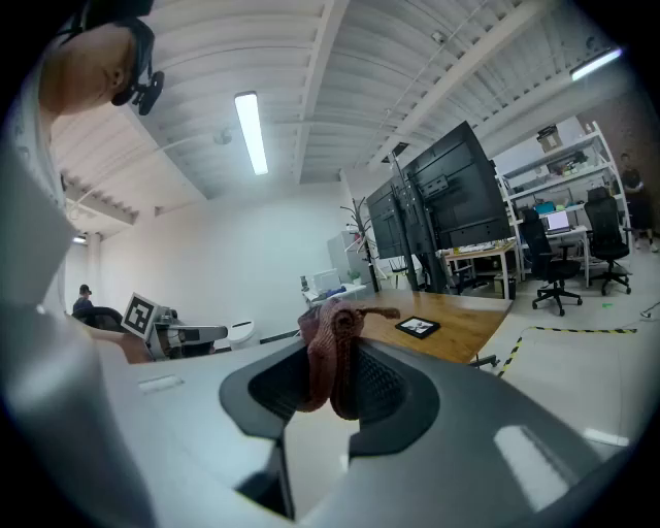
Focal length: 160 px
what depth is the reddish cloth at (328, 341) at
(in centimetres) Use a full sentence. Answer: The range from the camera to the reddish cloth at (328, 341) is 9.2 cm.
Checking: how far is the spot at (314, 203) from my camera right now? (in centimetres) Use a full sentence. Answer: The spot at (314, 203) appears at a camera distance of 291.2 cm.
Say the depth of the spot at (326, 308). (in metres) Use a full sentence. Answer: From the lens, the spot at (326, 308) is about 0.103 m away.
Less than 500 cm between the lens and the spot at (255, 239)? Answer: yes
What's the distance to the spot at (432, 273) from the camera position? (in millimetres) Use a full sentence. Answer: Looking through the camera, the spot at (432, 273) is about 918 mm away.
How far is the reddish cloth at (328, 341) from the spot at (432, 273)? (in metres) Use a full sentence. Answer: The distance separating the reddish cloth at (328, 341) and the spot at (432, 273) is roughly 1.055 m.
